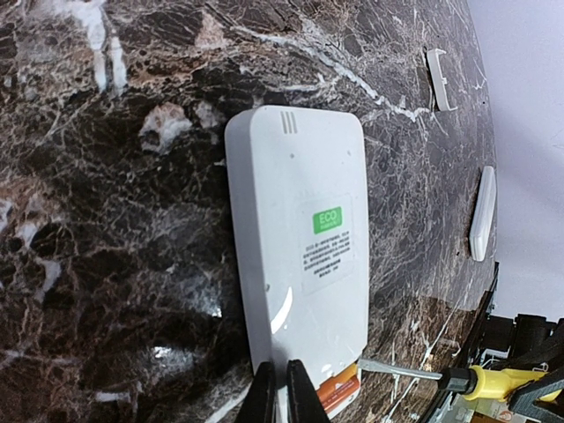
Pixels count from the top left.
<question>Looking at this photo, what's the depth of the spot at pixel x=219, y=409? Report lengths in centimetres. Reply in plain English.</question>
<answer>It's 9.5 cm away.</answer>
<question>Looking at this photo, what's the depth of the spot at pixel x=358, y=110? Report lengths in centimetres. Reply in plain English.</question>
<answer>The depth is 14.1 cm.</answer>
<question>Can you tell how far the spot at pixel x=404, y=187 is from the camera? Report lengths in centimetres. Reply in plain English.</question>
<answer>Somewhere near 17.8 cm.</answer>
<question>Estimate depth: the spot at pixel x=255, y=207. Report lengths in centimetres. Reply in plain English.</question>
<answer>Approximately 8.4 cm.</answer>
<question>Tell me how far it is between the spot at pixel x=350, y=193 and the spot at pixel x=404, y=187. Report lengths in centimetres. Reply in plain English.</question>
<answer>Just about 9.0 cm.</answer>
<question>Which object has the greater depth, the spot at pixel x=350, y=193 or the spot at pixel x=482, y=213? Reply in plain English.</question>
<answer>That's the spot at pixel x=482, y=213.</answer>
